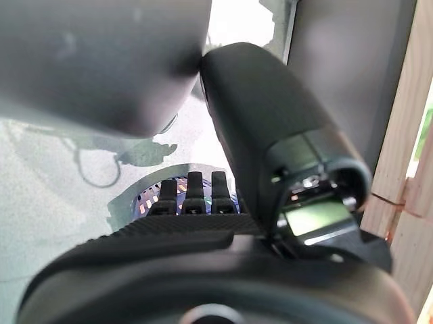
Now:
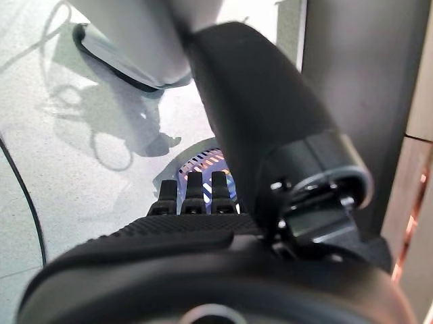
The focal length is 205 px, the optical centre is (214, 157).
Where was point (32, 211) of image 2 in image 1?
out of view
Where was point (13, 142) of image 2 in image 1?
out of view
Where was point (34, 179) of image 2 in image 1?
out of view
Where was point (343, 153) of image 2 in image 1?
on the gripper
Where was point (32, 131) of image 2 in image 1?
out of view
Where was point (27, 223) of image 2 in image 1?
out of view
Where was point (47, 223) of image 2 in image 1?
out of view
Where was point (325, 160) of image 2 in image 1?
on the gripper
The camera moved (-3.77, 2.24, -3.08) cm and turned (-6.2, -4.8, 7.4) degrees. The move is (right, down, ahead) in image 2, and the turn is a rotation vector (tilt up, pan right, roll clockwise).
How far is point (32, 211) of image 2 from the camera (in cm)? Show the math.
In image 1: out of view, so can't triangulate
Depth by eye ≈ 48.2 cm
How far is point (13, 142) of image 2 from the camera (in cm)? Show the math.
In image 1: out of view, so can't triangulate
Depth by eye ≈ 43.8 cm
